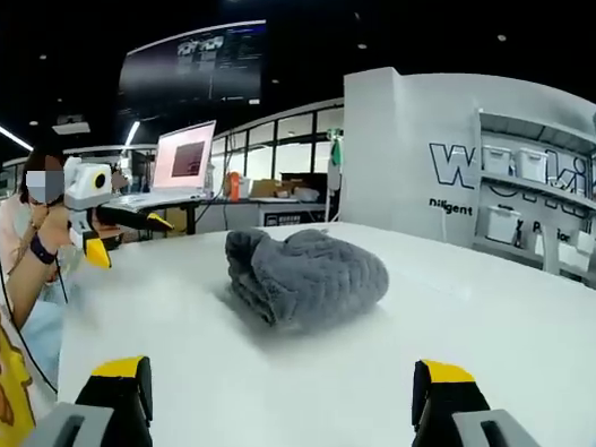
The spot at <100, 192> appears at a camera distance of twenty-seven centimetres.
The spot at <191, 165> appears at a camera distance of seventy-three centimetres.
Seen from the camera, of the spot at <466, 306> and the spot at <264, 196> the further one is the spot at <264, 196>.
